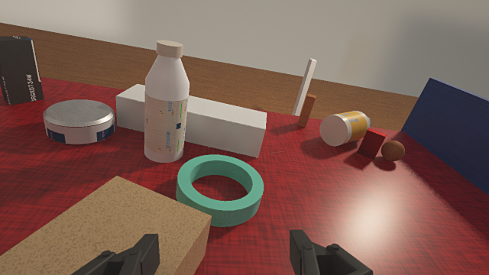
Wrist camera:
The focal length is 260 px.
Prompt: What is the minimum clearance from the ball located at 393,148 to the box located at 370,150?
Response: 0.007m

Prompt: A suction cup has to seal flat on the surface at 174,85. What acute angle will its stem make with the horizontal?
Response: 24 deg

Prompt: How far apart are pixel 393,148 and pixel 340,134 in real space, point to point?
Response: 0.099m

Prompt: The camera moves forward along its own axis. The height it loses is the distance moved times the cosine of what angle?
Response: 62 deg

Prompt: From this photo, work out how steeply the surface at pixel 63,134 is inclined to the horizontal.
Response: 90 deg

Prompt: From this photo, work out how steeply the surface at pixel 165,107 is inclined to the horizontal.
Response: 90 deg

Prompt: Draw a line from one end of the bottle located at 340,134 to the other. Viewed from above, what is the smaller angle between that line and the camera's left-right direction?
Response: 37 deg

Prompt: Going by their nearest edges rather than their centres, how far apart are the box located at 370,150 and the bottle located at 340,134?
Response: 0.010m

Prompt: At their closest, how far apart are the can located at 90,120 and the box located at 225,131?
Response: 0.005m

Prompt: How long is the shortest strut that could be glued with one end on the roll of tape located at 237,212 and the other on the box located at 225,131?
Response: 0.051m

